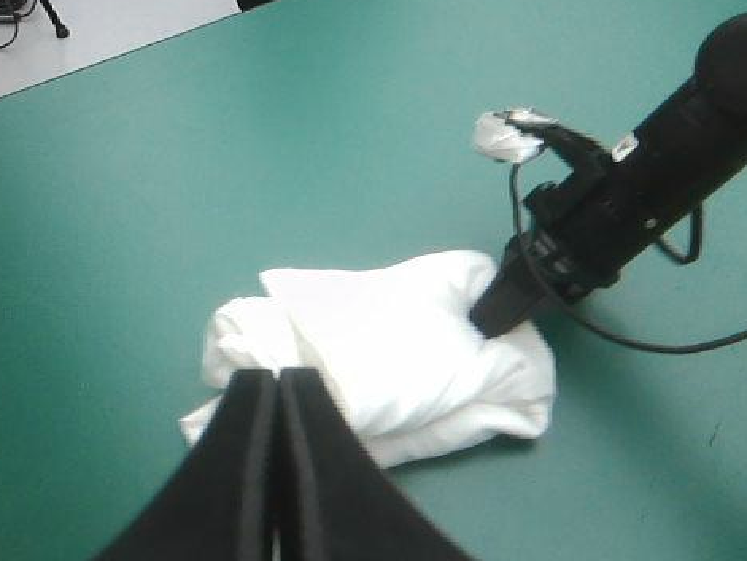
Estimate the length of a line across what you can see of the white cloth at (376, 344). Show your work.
Actual size ≈ 12.8 cm
Edges: (369, 271), (389, 465)
Apparent size = √((389 − 369)² + (465 − 271)²) = 195 px
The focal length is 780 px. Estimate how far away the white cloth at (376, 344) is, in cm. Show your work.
Depth = focal length × actual size ÷ apparent size = 780 × 12.8 ÷ 195 = 51.2 cm
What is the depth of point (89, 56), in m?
1.883
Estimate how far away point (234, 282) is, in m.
0.584
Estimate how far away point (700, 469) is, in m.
0.488
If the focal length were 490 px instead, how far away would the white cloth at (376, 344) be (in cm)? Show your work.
Depth = focal length × actual size ÷ apparent size = 490 × 12.8 ÷ 195 = 32.2 cm
